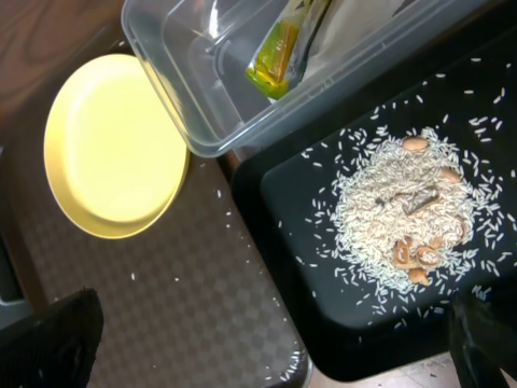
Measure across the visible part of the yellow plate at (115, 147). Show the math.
Real size ≈ 18.0 cm
Edges: (69, 80), (150, 224)
Size in the image = √((150 - 69)² + (224 - 80)²) = 165 px
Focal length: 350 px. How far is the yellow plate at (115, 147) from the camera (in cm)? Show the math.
Depth = focal length × real size / size in the image = 350 × 18.0 / 165 = 38.2 cm
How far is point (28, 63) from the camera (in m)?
0.418
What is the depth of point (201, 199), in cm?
33.7
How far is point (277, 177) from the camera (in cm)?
31.0
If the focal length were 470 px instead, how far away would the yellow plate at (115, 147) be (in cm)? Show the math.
Depth = focal length × real size / size in the image = 470 × 18.0 / 165 = 51.3 cm
